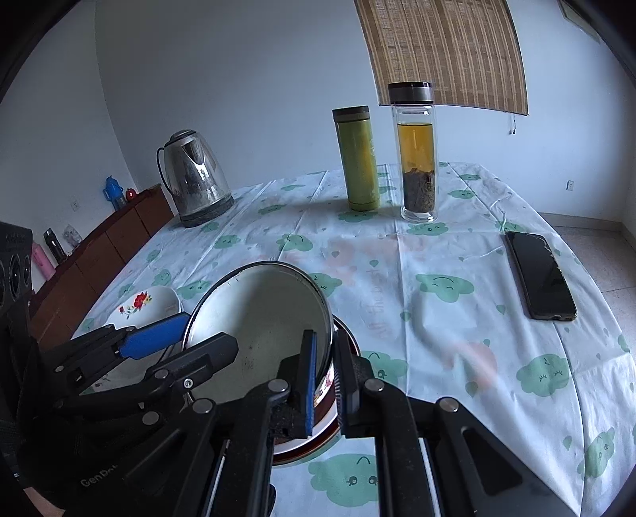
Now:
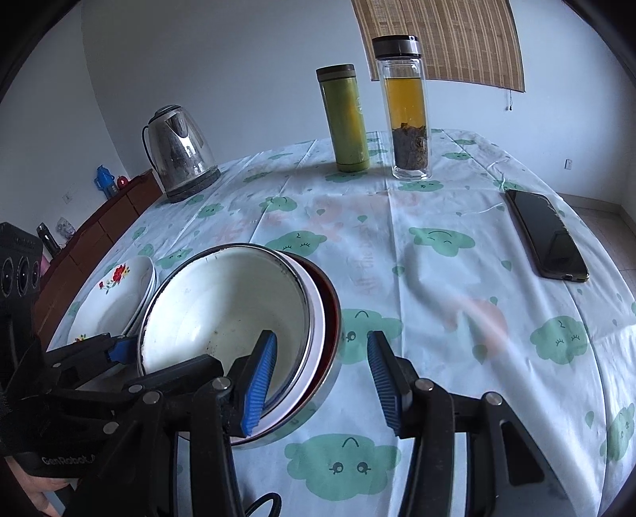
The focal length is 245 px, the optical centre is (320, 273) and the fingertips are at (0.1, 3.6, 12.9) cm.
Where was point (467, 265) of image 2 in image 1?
[466, 310]
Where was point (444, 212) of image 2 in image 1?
[448, 257]
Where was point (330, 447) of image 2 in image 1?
[346, 464]
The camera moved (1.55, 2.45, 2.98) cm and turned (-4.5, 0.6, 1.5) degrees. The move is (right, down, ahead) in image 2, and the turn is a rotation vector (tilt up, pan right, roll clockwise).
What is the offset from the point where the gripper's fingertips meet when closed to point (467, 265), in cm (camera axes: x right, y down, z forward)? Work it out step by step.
In image 1: (466, 310)
Lens distortion: too large to triangulate
Depth by eye ≈ 19.4 cm
Right of the camera ≈ 13.4 cm
Down from the camera ≈ -0.8 cm
From the fingertips = (right, down, depth) - fingertips = (13.4, -0.8, 19.4) - (0.1, 3.6, 12.9) = (13.3, -4.4, 6.5) cm
Between the fingers? no
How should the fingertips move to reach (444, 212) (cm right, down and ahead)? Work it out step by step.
In image 1: (448, 257)
Lens distortion: too large to triangulate
Depth by eye ≈ 25.4 cm
Right of the camera ≈ 14.5 cm
Down from the camera ≈ -7.2 cm
From the fingertips = (right, down, depth) - fingertips = (14.5, -7.2, 25.4) - (0.1, 3.6, 12.9) = (14.4, -10.8, 12.5) cm
Between the fingers? no
